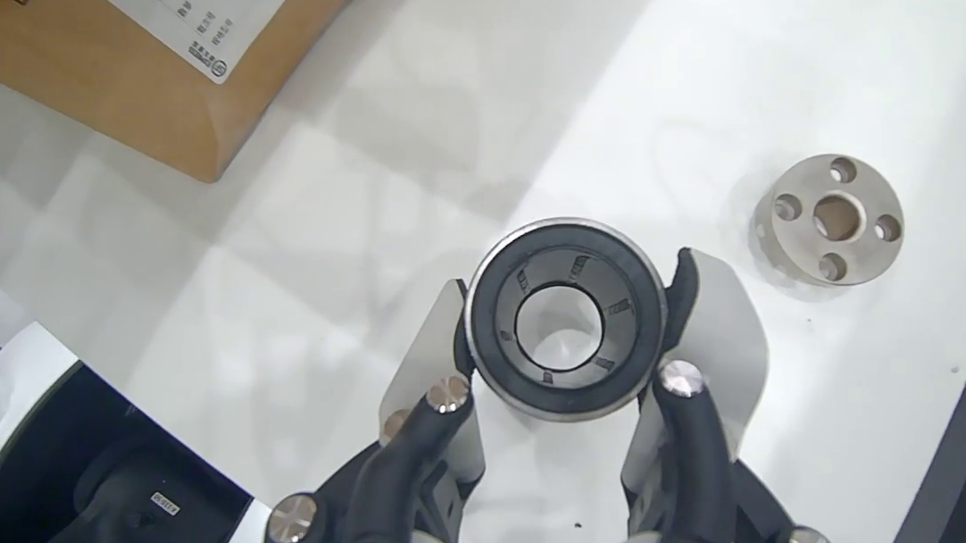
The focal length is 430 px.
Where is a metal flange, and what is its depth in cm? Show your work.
Position in the image: (828, 218)
Edge pixels: (829, 154), (829, 284)
Size in the image = 284 - 154 = 130 px
True size: about 5.5 cm
Depth = focal length * true size / size in the image = 430 * 5.5 / 130 = 18.2 cm
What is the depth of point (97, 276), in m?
0.209
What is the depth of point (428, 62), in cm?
21.5
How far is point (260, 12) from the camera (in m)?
0.180
